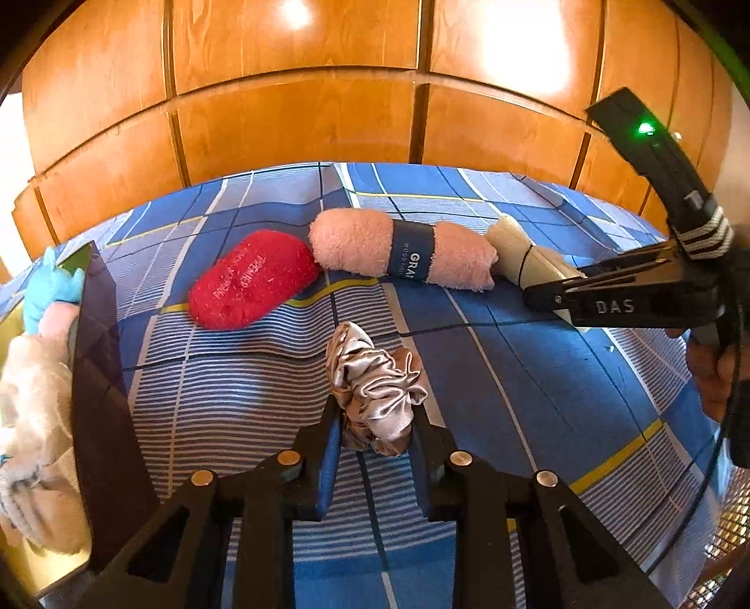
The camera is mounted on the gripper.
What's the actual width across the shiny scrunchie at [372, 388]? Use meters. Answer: about 0.033 meters
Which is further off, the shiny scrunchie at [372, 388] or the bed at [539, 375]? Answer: the bed
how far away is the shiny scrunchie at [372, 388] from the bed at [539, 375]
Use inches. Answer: about 4.2 inches
